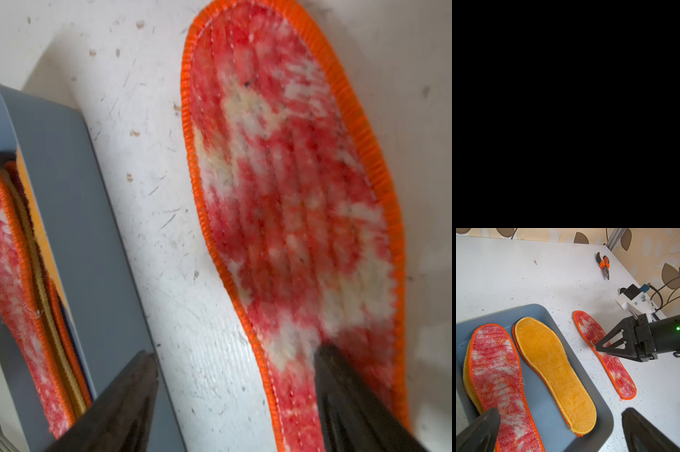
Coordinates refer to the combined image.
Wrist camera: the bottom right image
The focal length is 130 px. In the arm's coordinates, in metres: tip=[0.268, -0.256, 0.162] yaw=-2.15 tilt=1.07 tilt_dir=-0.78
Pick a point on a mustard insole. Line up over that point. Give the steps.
Mustard insole: pixel (551, 366)
Where the gripper would land: (534, 421)
Offset right in the image ~ 0.023 m
Offset up in the image ~ 0.085 m
Image right, in the arm's axes = (cos(yaw), sin(yaw)) = (cos(-2.15), sin(-2.15)) = (-0.547, -0.837)
Image up, in the arm's axes = (-sin(yaw), cos(yaw)) = (0.837, -0.547)
Move = offset right * image right + offset up * image up = 0.023 * (-0.547, -0.837) + 0.085 * (0.837, -0.547) = (0.059, -0.066) m
Goal = tip + move = (0.268, -0.256) + (0.059, -0.066) = (0.327, -0.322) m
Length of the move = sqrt(0.059**2 + (-0.066)**2) = 0.089 m
Already lined up (within 0.02 m)? 0.089 >= 0.02, so no
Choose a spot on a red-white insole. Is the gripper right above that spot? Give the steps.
Red-white insole: pixel (497, 366)
Where the gripper would land: (534, 421)
Offset right in the image ~ -0.068 m
Offset up in the image ~ 0.071 m
Image right, in the arm's axes = (cos(yaw), sin(yaw)) = (cos(-2.15), sin(-2.15)) = (-0.547, -0.837)
Image up, in the arm's axes = (-sin(yaw), cos(yaw)) = (0.837, -0.547)
Move = offset right * image right + offset up * image up = -0.068 * (-0.547, -0.837) + 0.071 * (0.837, -0.547) = (0.097, 0.018) m
Goal = tip + move = (0.268, -0.256) + (0.097, 0.018) = (0.365, -0.238) m
Length of the move = sqrt(0.097**2 + 0.018**2) = 0.099 m
Lined up (within 0.02 m)? 0.099 >= 0.02, so no
